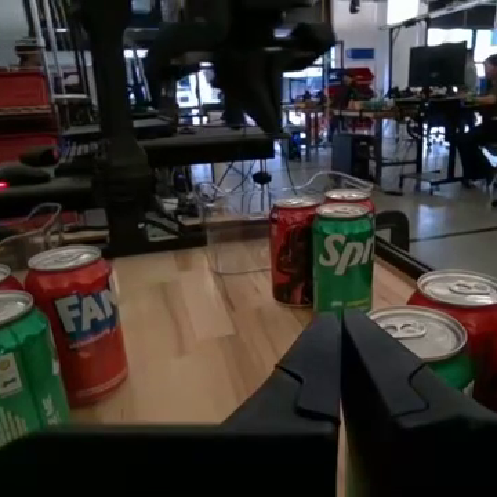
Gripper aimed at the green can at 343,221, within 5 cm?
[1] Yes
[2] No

[2] No

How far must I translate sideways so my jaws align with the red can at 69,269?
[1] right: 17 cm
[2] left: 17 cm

[2] left: 17 cm

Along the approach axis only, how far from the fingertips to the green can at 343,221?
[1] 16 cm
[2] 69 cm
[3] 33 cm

[3] 33 cm

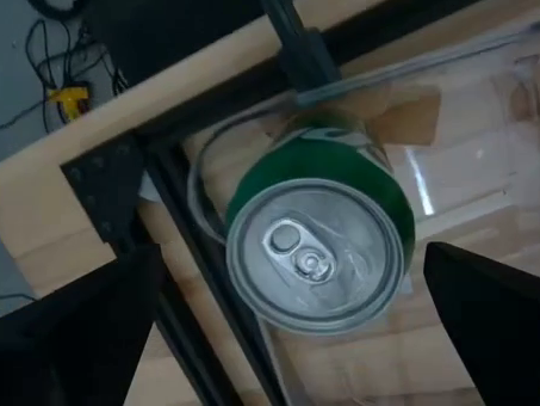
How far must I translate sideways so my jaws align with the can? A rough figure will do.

Right: 1 cm.

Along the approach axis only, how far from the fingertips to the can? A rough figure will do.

1 cm.

